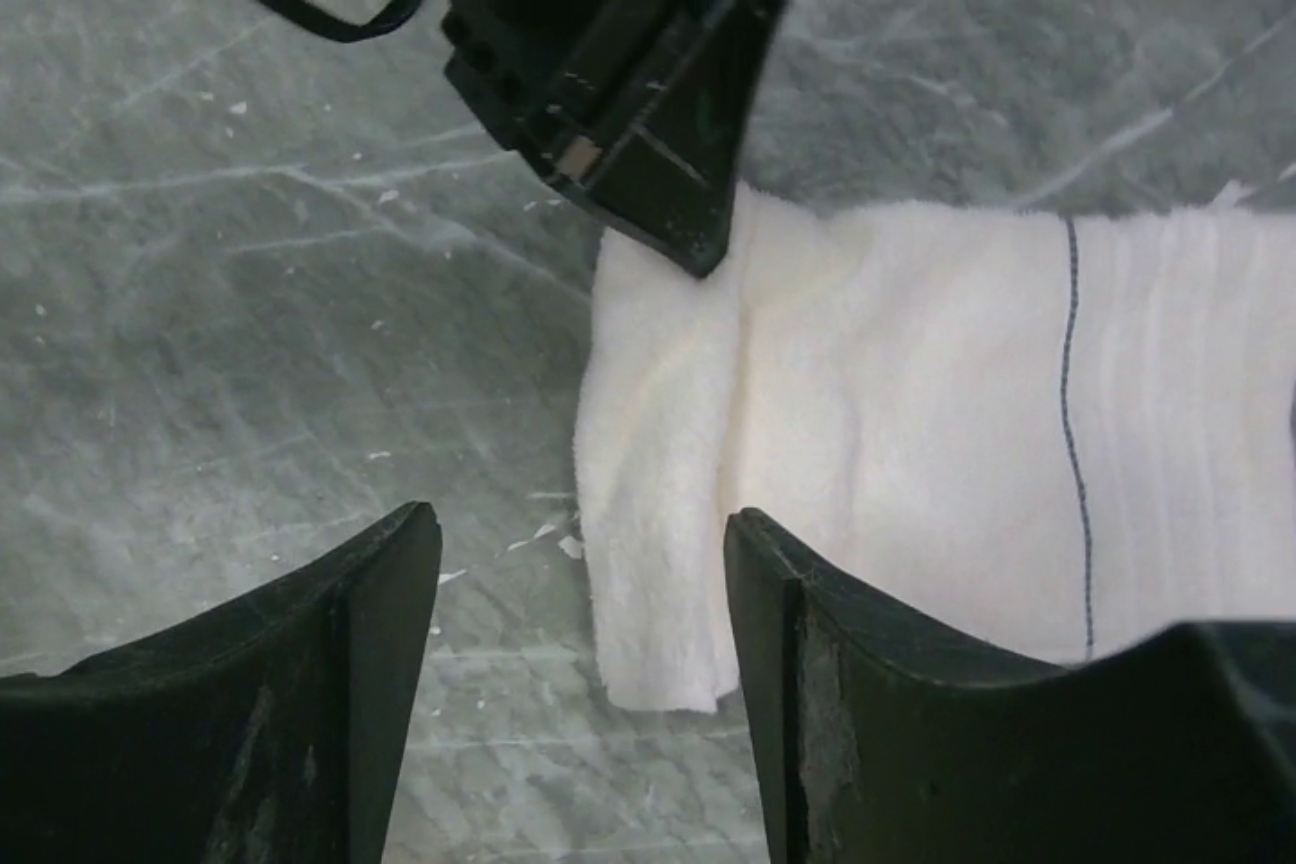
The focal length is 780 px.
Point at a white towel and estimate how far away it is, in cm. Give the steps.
Location: (996, 422)
Edges: (576, 445), (1295, 471)
Apparent size = sqrt((1295 - 576)^2 + (471 - 445)^2) = 719 px
Real size: about 23.6 cm
Depth = focal length * real size / apparent size = 780 * 23.6 / 719 = 25.6 cm
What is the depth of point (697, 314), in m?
0.250
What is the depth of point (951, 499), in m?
0.257
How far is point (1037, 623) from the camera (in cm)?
25.4
